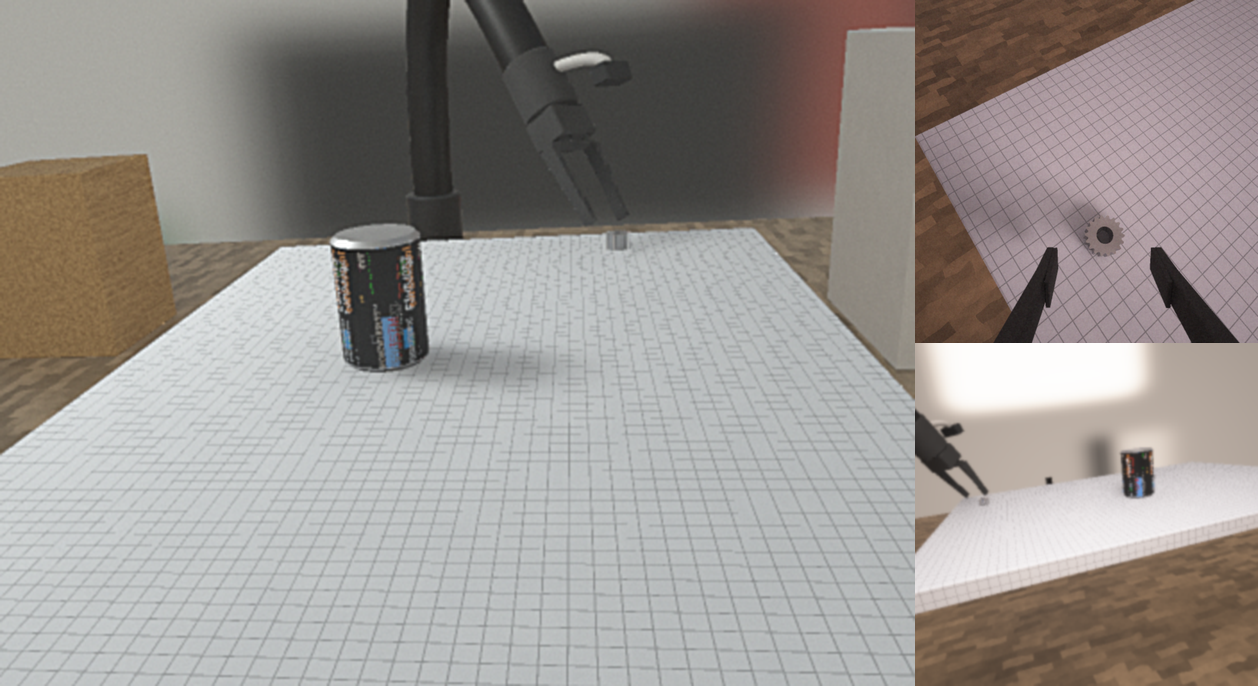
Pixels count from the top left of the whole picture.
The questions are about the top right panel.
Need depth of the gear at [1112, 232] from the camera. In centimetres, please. 17.2 cm
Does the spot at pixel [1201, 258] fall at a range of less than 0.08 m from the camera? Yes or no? no
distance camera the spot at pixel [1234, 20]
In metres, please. 0.307 m
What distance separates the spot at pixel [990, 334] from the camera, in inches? 33.3 in
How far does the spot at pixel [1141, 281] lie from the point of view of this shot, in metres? 0.175 m
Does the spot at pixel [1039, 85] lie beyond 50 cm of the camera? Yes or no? no
